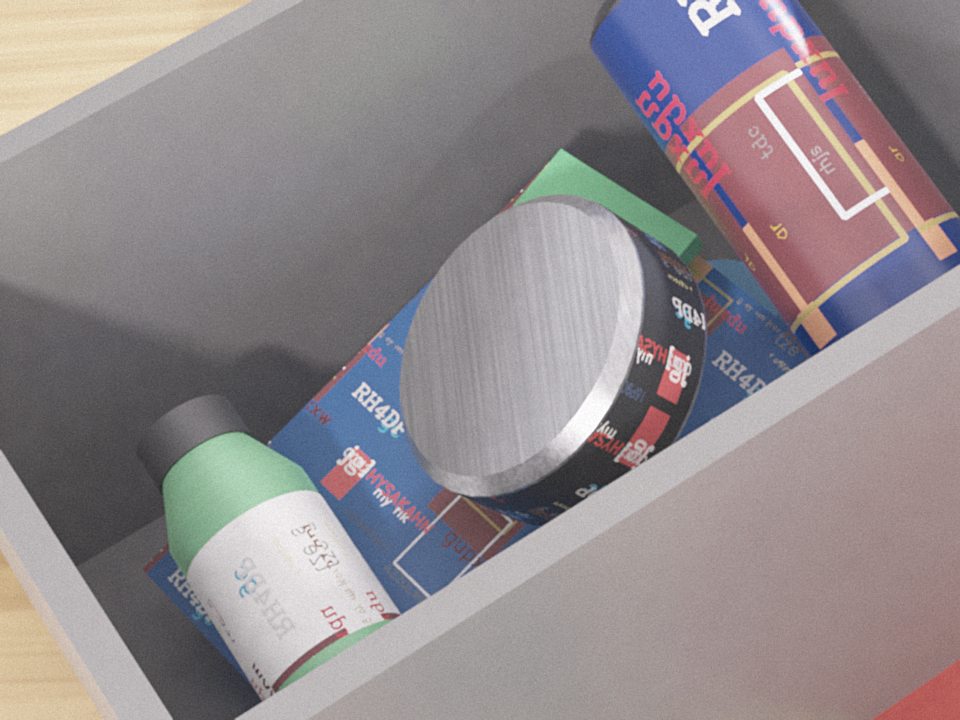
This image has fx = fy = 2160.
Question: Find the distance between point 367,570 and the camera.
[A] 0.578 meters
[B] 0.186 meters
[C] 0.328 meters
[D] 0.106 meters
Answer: A

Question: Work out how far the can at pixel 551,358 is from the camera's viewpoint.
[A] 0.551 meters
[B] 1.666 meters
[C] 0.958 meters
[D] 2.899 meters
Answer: A

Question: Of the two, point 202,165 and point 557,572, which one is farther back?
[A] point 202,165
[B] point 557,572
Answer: A

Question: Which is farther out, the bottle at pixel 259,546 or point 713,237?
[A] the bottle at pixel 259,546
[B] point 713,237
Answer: B

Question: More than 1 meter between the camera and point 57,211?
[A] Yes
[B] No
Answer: B

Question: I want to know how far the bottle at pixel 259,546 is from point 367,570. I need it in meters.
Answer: 0.031 meters

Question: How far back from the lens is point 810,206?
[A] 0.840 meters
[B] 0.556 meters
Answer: B

